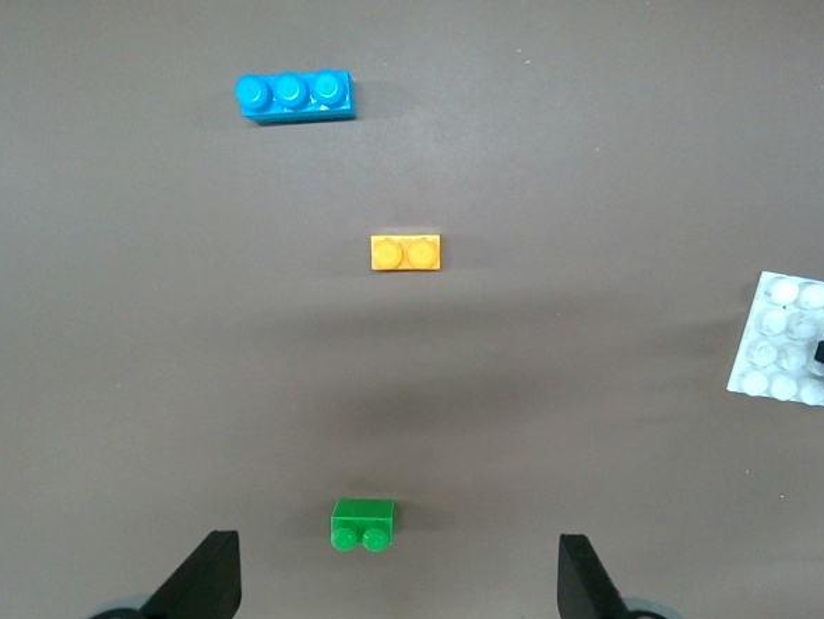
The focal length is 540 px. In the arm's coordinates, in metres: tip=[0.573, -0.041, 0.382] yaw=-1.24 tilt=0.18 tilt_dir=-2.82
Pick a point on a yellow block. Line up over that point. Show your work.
Yellow block: at (395, 252)
Where the gripper would land: (425, 301)
Offset right in the picture ≈ -0.024 m
Offset up in the picture ≈ 0.054 m
Picture right, in the arm's axes = (cos(yaw), sin(yaw)) = (cos(-1.24), sin(-1.24)) = (0.325, -0.946)
Picture up, in the arm's axes = (-sin(yaw), cos(yaw)) = (0.946, 0.325)
Move = offset right × picture right + offset up × picture up = -0.024 × (0.325, -0.946) + 0.054 × (0.946, 0.325) = (0.043, 0.040) m
Target = tip + move = (0.573, -0.041) + (0.043, 0.040) = (0.616, -0.001) m
Distance to move = √(0.043² + 0.040²) = 0.059 m
Lined up before moving (within 0.02 m)? 0.059 ≥ 0.02, so no
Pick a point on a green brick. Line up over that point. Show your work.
Green brick: at (362, 520)
Where the gripper would land: (425, 301)
Offset right in the picture ≈ -0.071 m
Offset up in the picture ≈ -0.218 m
Picture right, in the arm's axes = (cos(yaw), sin(yaw)) = (cos(-1.24), sin(-1.24)) = (0.325, -0.946)
Picture up, in the arm's axes = (-sin(yaw), cos(yaw)) = (0.946, 0.325)
Move = offset right × picture right + offset up × picture up = -0.071 × (0.325, -0.946) + (-0.218) × (0.946, 0.325) = (-0.229, -0.004) m
Target = tip + move = (0.573, -0.041) + (-0.229, -0.004) = (0.344, -0.045) m
Distance to move = √((-0.229)² + (-0.004)²) = 0.229 m
Lined up before moving (within 0.02 m)? 0.229 ≥ 0.02, so no
